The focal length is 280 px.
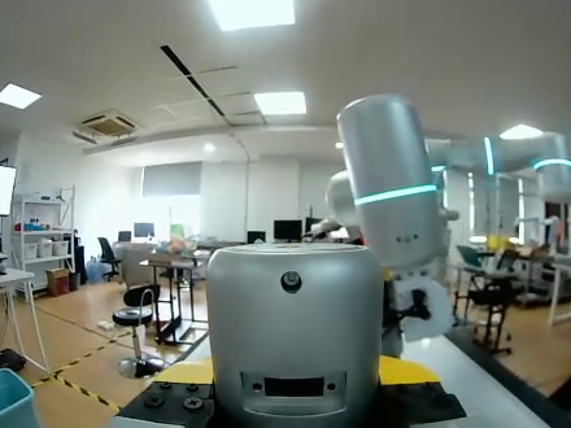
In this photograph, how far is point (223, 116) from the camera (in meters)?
3.77

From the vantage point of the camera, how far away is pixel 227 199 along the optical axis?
490.8 cm

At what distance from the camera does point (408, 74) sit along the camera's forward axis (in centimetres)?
237.9

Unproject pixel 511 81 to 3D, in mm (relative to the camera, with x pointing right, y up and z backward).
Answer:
(2288, 1478, -1872)

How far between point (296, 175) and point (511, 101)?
3.65 meters

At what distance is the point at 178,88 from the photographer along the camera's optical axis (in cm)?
282.5

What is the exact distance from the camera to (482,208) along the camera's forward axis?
3862 millimetres

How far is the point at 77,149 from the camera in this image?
12.945 feet

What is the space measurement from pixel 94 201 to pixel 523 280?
25.069 feet

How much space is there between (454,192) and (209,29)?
14.585 ft

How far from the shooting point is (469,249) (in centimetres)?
217.5

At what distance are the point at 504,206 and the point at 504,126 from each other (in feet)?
4.94

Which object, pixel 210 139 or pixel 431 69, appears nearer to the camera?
pixel 431 69

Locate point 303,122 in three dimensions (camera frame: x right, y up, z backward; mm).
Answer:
(252, 1397, -4023)

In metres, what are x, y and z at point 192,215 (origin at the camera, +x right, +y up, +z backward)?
(-1.735, -0.014, -4.948)

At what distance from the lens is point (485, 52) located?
164.0cm

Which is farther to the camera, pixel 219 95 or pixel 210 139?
pixel 210 139

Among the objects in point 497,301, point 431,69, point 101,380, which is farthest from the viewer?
point 431,69

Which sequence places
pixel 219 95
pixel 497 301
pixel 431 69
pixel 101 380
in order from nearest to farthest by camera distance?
pixel 101 380 → pixel 497 301 → pixel 431 69 → pixel 219 95

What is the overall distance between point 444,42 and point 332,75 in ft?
4.05

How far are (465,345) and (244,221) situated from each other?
4493 mm

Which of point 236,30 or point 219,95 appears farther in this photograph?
point 219,95

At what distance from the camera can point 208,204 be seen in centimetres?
493.5
